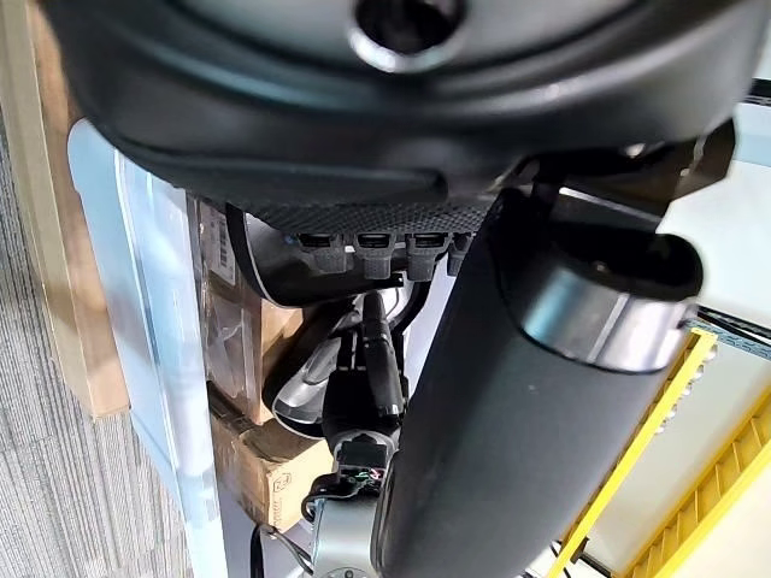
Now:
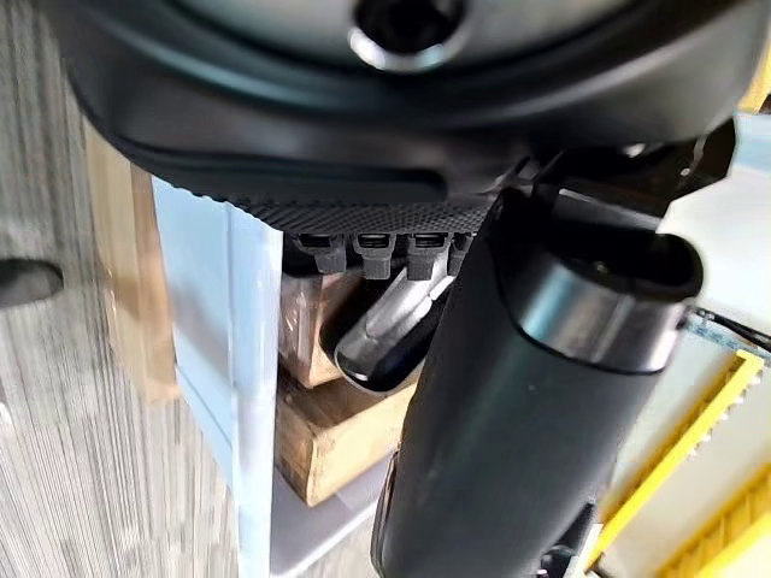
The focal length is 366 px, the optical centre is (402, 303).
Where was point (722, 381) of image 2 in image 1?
[681, 359]
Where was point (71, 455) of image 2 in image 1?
[22, 485]
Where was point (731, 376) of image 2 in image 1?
[689, 353]
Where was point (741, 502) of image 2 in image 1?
[711, 475]
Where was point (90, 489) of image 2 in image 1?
[46, 519]
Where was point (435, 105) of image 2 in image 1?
on the gripper
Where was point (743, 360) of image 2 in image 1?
[699, 337]
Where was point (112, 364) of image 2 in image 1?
[58, 383]
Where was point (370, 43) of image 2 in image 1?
on the gripper
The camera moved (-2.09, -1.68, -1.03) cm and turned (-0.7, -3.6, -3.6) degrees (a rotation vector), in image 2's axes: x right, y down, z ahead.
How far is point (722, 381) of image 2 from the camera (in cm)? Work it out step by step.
Same point in image 1: (681, 359)
Lens distortion: small
With the camera's turn undone = (681, 359) rotated by (0.7, 3.6, 3.6) degrees = (714, 376)
Disparity in x = 714 - 722 = -8 px, too small to triangulate
Depth ≈ 101.6 cm
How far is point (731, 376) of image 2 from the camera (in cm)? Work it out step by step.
Same point in image 1: (689, 353)
Lens distortion: small
With the camera's turn undone = (689, 353) rotated by (0.7, 3.6, 3.6) degrees = (724, 371)
Disparity in x = 724 - 731 = -7 px, too small to triangulate
Depth ≈ 96.9 cm
